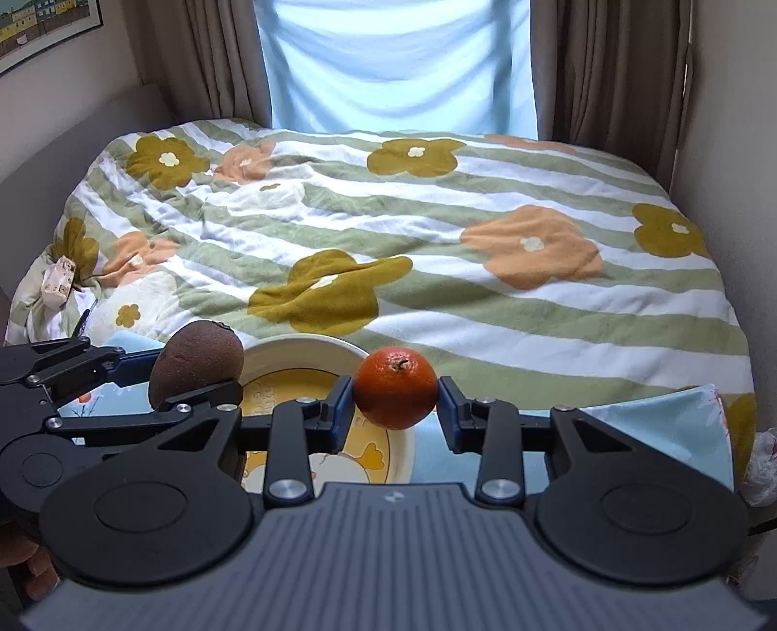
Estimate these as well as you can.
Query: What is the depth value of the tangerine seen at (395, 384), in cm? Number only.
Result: 12.8
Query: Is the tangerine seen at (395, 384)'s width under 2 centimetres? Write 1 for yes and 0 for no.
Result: 0
